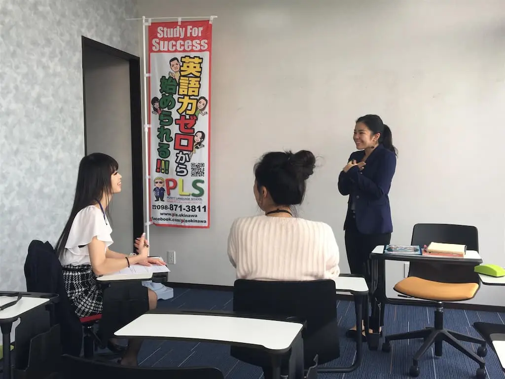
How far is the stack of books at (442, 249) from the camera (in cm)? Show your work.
Endpoints: (423, 248), (466, 251)
Real span ≈ 24.4 cm
Span in the image = sqrt((466 - 423)^2 + (251 - 248)^2) = 43 px
Focal length ≈ 500 px
Depth = focal length * real span / span in the image = 500 * 24.4 / 43 = 283.7 cm
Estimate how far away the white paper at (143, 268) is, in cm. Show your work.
Endpoints: (118, 271), (169, 270)
Real span ≈ 26.4 cm
Span in the image = sqrt((169 - 118)^2 + (271 - 270)^2) = 51 px
Depth = focal length * real span / span in the image = 500 * 26.4 / 51 = 258.8 cm
